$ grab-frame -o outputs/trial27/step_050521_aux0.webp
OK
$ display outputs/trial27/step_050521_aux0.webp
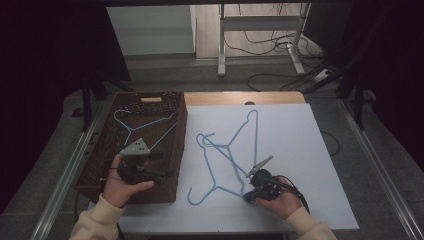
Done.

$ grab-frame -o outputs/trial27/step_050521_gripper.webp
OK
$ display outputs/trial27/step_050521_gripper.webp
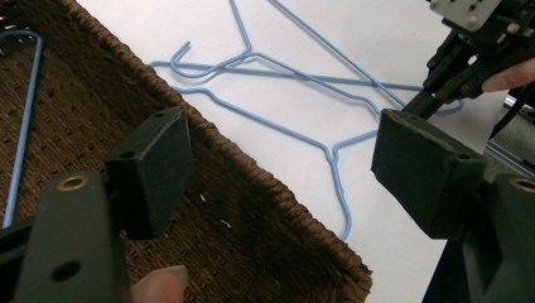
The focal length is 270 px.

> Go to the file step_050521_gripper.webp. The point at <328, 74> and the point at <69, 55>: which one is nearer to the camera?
The point at <69, 55>.
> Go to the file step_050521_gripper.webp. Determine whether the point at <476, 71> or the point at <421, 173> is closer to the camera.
The point at <421, 173>.
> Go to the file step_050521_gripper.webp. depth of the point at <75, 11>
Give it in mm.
163 mm.
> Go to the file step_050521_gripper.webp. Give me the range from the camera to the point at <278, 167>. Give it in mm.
266 mm.
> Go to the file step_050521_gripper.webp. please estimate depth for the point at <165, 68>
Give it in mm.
307 mm.
